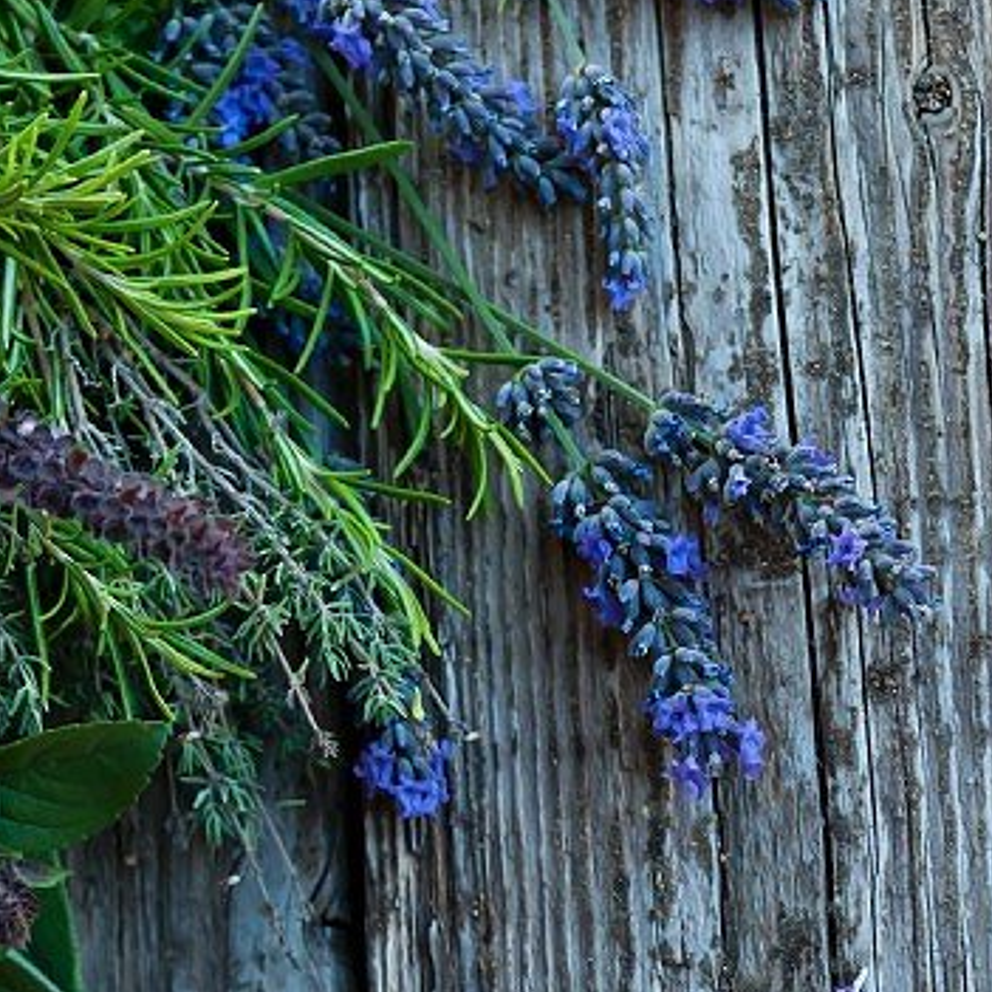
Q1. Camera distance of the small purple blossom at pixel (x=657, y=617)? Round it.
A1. roughly 20 inches

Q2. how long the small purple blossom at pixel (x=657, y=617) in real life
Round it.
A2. roughly 2 inches

